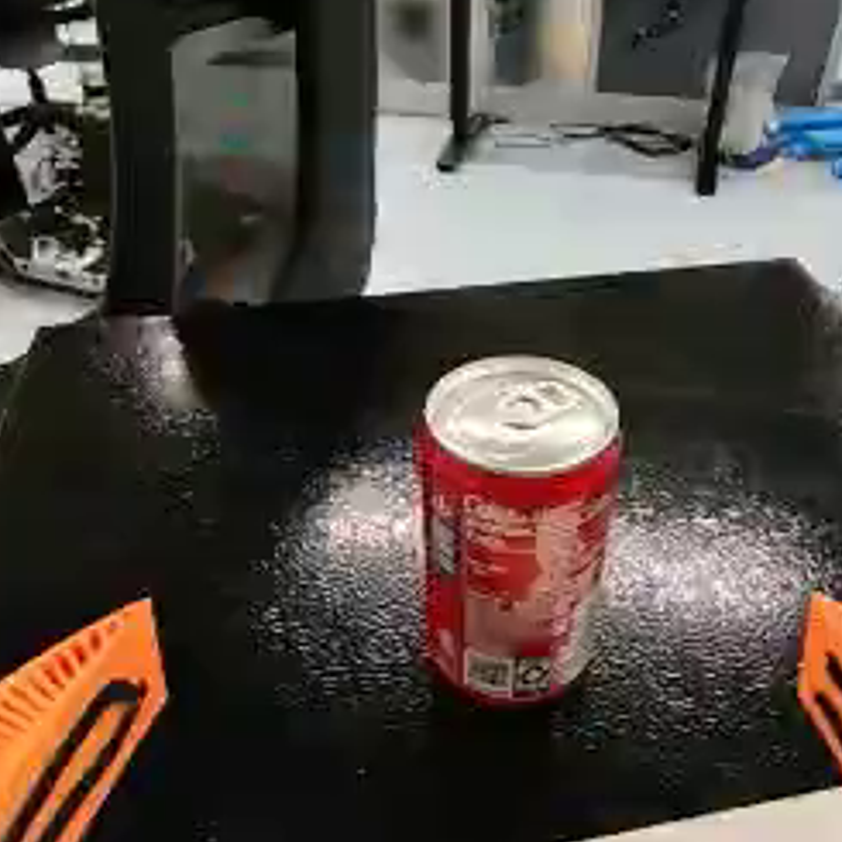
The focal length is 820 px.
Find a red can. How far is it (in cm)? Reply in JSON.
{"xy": [520, 441], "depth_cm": 22.0}
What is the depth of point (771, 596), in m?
0.31
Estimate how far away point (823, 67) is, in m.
2.95
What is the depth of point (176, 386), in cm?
41.7
